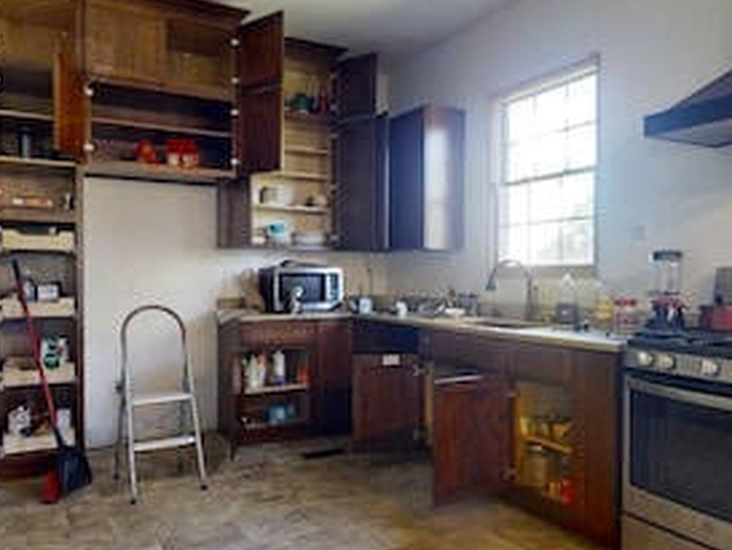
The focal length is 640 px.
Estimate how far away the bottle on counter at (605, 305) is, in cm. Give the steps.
Edge pixels: (604, 279), (604, 331)
Physical size ≈ 26.8 cm
Size in the image = 331 - 279 = 52 px
Depth = focal length × physical size / size in the image = 640 × 26.8 / 52 = 329.8 cm
